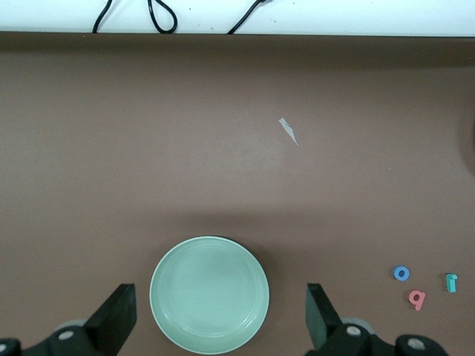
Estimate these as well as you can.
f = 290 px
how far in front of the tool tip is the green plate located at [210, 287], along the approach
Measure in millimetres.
roughly 318 millimetres
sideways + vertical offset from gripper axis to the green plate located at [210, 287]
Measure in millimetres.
left: 41 millimetres, down: 149 millimetres
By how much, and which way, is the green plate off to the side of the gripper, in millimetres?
left: 41 millimetres
